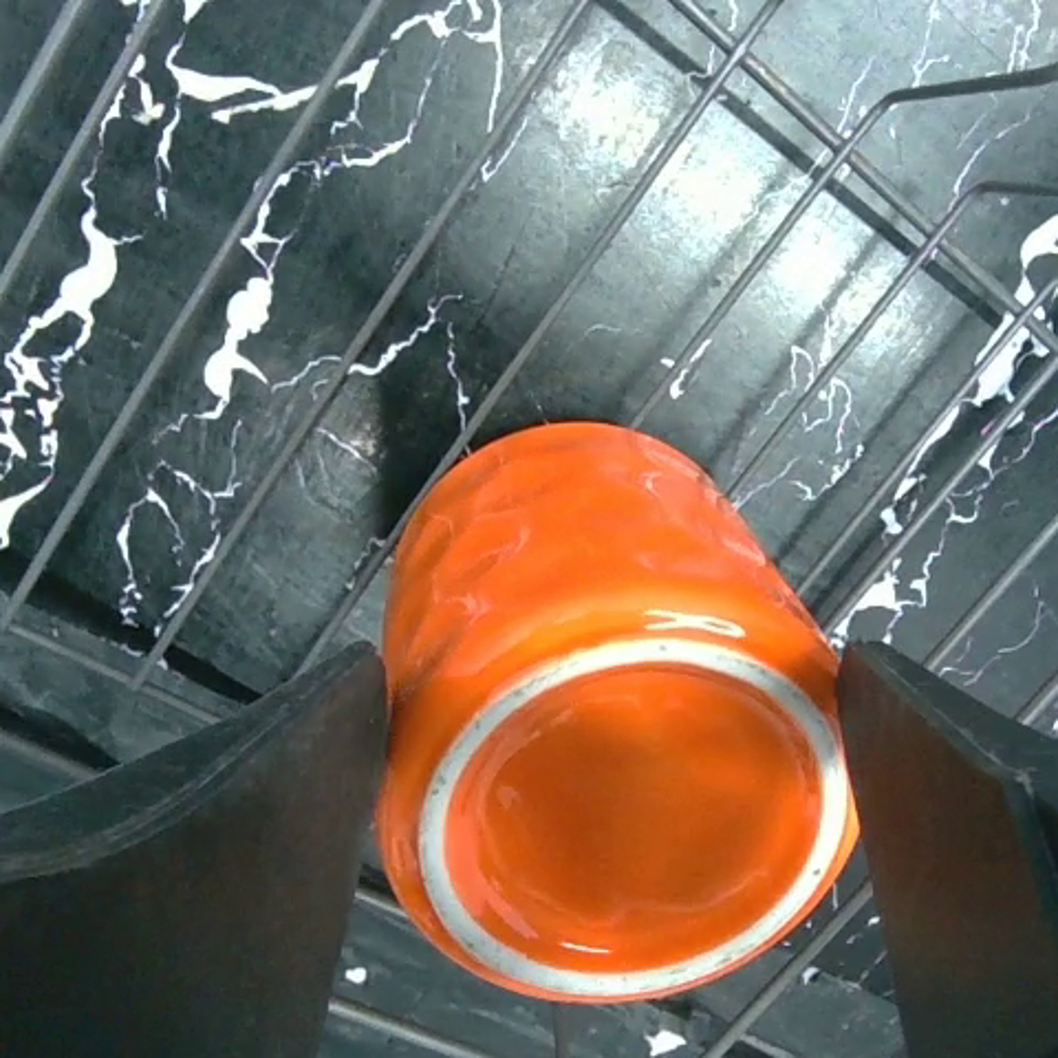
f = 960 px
(1) width of the orange mug at x=622, y=825?
(a) 7cm (b) 4cm
Solution: a
(2) How long is the orange mug at x=622, y=825?
(a) 5cm (b) 51cm (c) 11cm (d) 24cm
Solution: c
